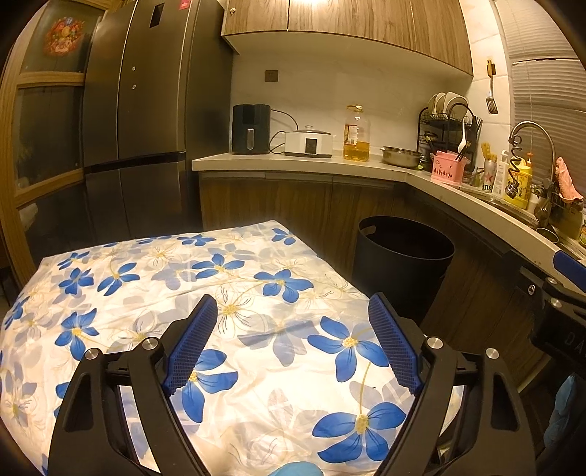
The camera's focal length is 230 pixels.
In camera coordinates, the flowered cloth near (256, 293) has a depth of 34.8 cm.
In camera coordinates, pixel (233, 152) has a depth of 122.5 cm.
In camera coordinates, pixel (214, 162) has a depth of 90.8 cm.
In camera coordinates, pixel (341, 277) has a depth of 43.4 cm.
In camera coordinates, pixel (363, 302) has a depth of 35.4 cm.
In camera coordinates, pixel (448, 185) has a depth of 69.5 cm.
